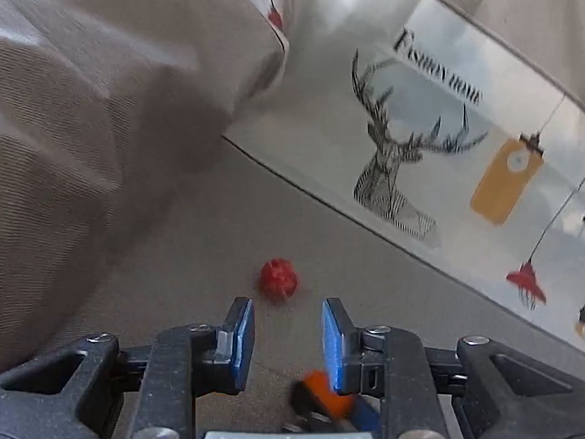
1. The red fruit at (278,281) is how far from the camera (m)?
0.338 m
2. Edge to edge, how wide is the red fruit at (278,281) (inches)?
1.2 in
